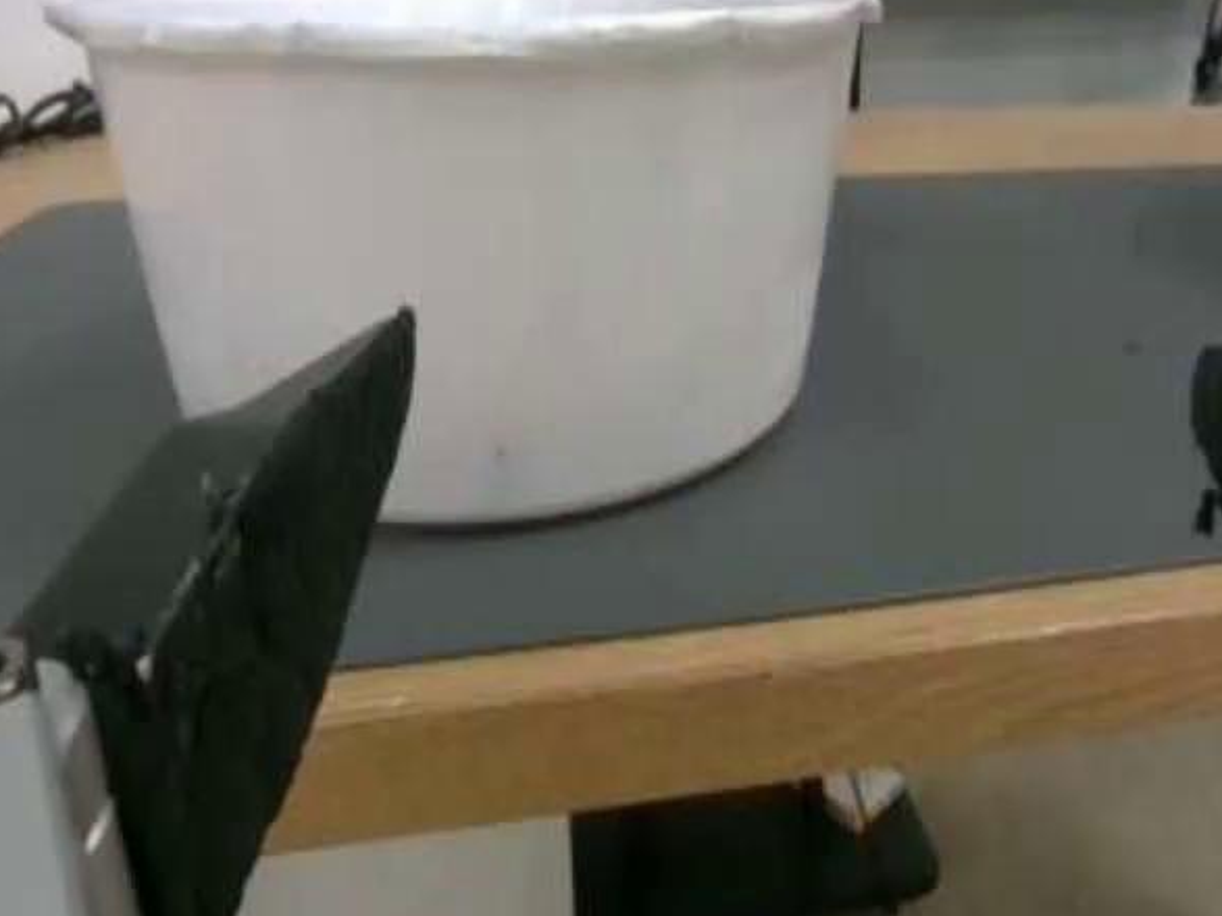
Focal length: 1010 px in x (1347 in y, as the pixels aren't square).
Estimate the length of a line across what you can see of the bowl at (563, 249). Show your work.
Real size ≈ 18.9 cm
Opposite edges: (138, 249), (825, 249)
Size in the image = 825 − 138 = 687 px
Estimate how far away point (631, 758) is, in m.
0.242
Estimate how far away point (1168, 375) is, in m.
0.378
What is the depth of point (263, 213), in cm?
23.2
